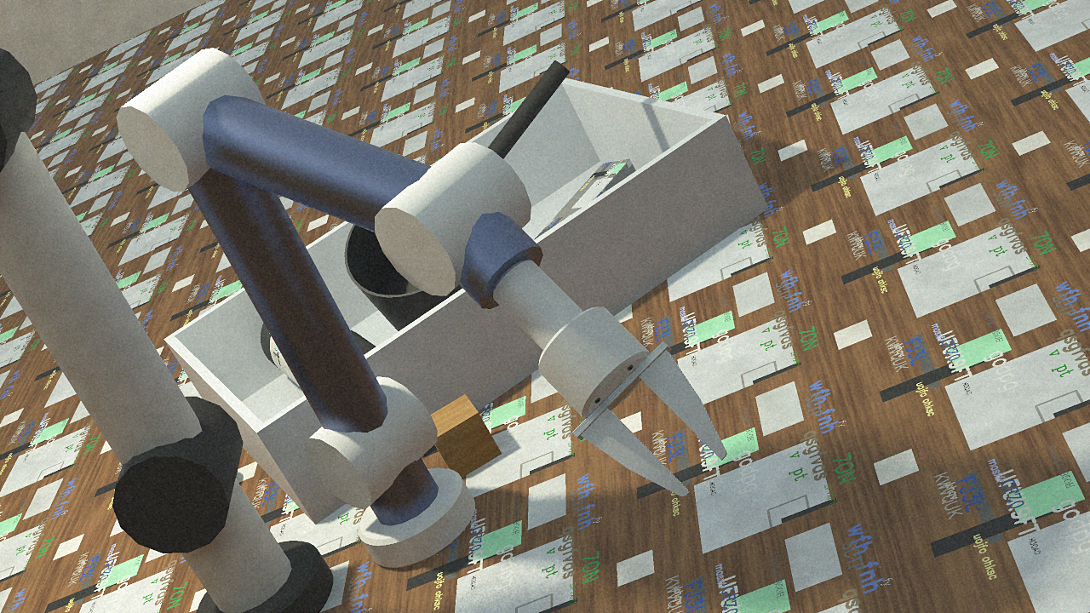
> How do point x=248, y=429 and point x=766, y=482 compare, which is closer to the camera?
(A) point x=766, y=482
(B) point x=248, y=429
A
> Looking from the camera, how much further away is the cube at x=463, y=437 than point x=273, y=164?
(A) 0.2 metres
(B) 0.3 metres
B
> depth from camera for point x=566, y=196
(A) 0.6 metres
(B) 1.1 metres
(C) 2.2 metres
C
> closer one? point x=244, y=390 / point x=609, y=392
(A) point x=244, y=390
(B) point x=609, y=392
B
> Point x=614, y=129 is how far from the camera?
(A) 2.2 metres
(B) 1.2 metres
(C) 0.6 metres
A
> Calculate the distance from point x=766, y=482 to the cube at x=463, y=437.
0.4 metres.
